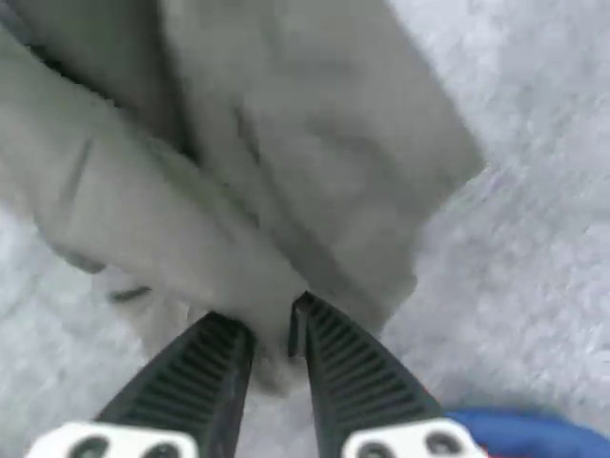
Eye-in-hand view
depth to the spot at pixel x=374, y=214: 7.0 inches.
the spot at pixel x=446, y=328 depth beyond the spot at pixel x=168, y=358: 4.7 inches.
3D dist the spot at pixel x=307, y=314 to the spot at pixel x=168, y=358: 1.6 inches.
